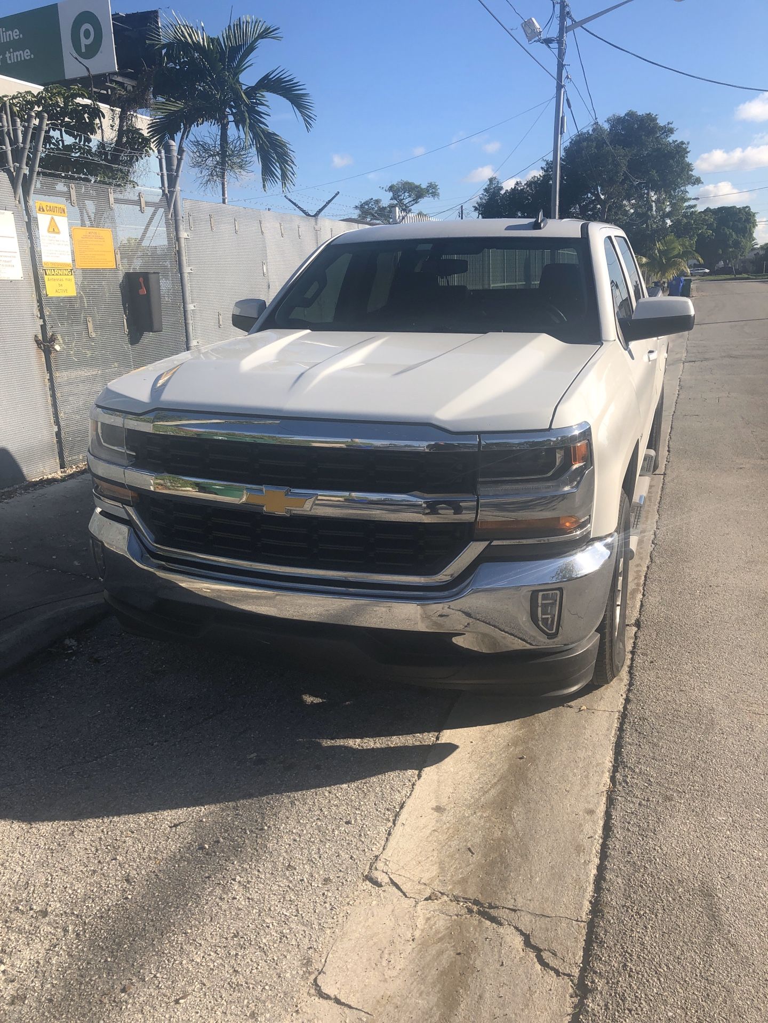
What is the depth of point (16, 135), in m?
6.04
